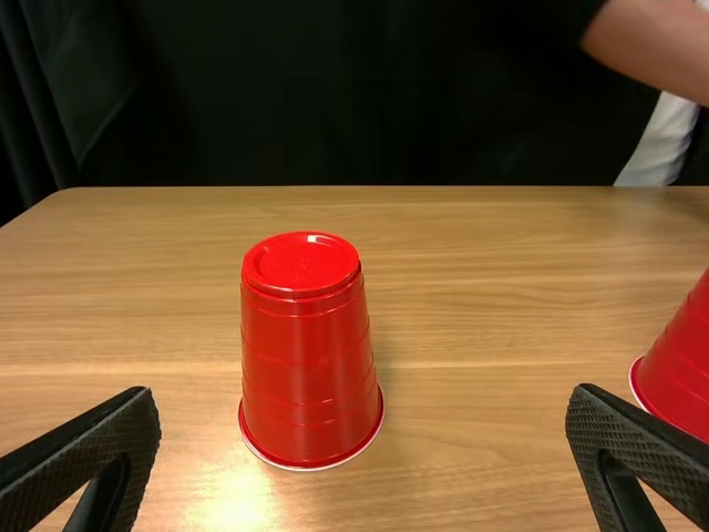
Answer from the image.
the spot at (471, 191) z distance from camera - 24 in
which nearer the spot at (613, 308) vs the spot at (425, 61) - the spot at (613, 308)
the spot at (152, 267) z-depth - 17 in
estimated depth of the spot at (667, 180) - 25 in
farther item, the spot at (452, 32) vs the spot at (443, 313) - the spot at (452, 32)
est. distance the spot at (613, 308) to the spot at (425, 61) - 15 in
